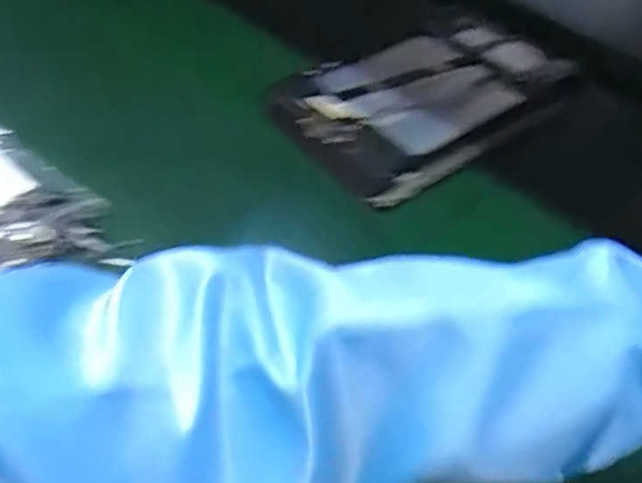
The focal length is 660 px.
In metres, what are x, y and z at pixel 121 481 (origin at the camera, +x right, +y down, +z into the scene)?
(-0.056, 0.067, 0.184)

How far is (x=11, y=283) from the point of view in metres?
0.204

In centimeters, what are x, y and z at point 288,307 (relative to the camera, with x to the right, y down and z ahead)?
(-1.1, 2.3, 22.8)

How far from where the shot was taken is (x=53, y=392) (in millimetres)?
179

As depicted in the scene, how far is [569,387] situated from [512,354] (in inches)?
0.87

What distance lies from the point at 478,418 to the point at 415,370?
0.027m

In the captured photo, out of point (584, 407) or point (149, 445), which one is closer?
point (149, 445)

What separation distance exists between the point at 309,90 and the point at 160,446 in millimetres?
426

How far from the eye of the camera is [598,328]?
0.704 ft

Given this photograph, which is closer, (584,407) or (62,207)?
(584,407)

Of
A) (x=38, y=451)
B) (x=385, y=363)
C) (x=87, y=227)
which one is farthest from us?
(x=87, y=227)

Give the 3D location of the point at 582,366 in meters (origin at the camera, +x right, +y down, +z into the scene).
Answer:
(0.084, 0.040, 0.215)

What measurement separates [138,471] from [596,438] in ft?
0.508

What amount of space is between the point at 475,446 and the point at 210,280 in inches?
4.13

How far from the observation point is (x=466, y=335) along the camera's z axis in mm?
212

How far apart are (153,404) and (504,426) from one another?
0.372 ft

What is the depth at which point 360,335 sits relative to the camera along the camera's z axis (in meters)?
0.209

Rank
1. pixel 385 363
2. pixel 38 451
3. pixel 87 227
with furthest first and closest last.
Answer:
pixel 87 227, pixel 385 363, pixel 38 451

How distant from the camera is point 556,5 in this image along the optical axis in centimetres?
128.5

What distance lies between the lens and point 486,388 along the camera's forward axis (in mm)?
215

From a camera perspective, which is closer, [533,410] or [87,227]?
[533,410]

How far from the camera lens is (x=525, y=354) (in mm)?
213

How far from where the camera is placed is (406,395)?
0.213 metres
